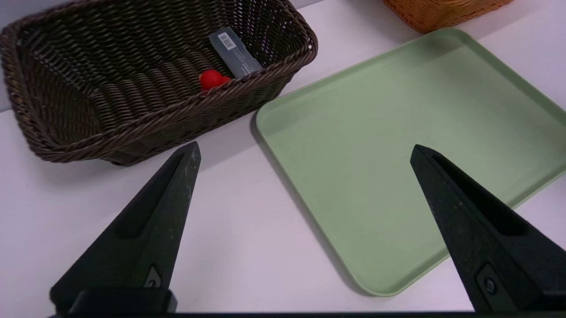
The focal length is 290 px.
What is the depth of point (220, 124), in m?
0.371
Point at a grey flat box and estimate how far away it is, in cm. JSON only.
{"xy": [234, 52], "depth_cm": 39.6}
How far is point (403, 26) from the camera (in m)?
0.480
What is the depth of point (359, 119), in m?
0.386
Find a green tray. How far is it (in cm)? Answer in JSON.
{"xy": [397, 132], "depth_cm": 37.8}
